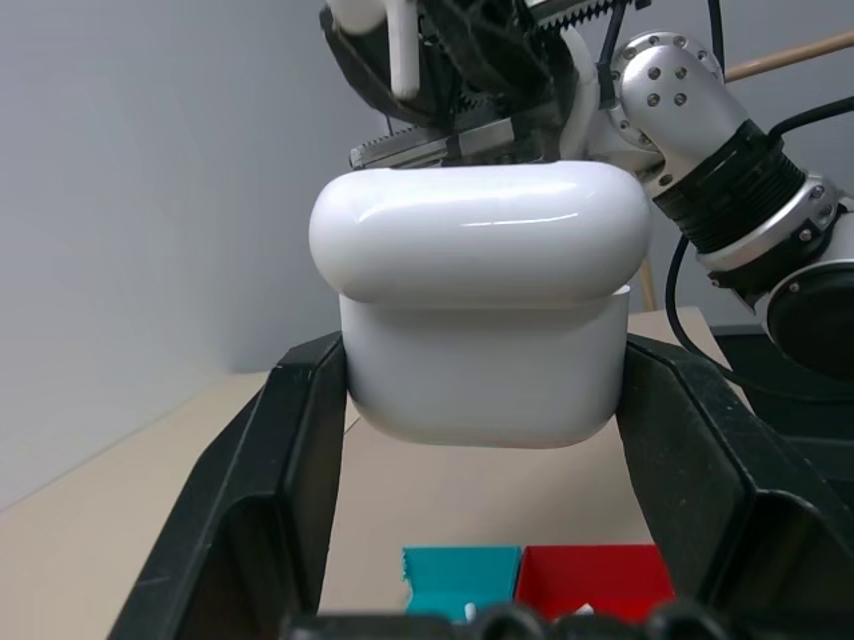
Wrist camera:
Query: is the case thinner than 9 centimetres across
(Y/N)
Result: Y
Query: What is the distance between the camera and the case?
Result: 8.5 centimetres
